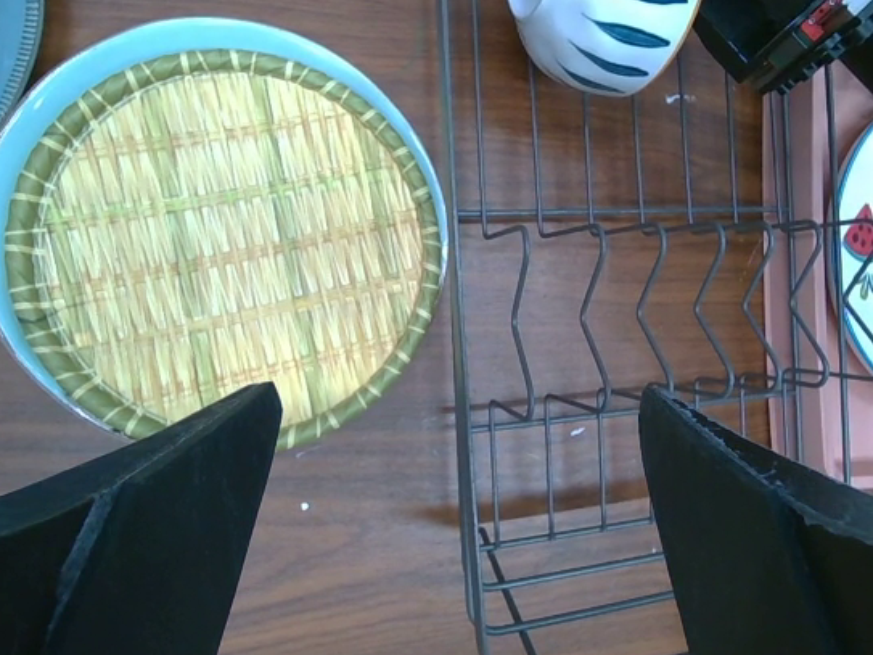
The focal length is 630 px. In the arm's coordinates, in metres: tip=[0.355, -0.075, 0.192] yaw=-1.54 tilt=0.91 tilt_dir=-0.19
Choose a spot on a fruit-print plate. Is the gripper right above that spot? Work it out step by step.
Fruit-print plate: at (864, 248)
Spot straight below the gripper: (379, 358)
Offset right in the image: about 0.295 m
Offset up in the image: about 0.064 m
Image right, in the arm's axes = (cos(yaw), sin(yaw)) = (cos(-1.54), sin(-1.54)) = (0.031, -1.000)
Image up, in the arm's axes = (-sin(yaw), cos(yaw)) = (1.000, 0.031)
Move = offset right * image right + offset up * image up = 0.295 * (0.031, -1.000) + 0.064 * (1.000, 0.031) = (0.073, -0.293) m
New position = tip + move = (0.355, -0.075) + (0.073, -0.293) = (0.428, -0.368) m
Length of the move = sqrt(0.073^2 + (-0.293)^2) = 0.302 m
Lined up (within 0.02 m)? 0.302 >= 0.02, so no
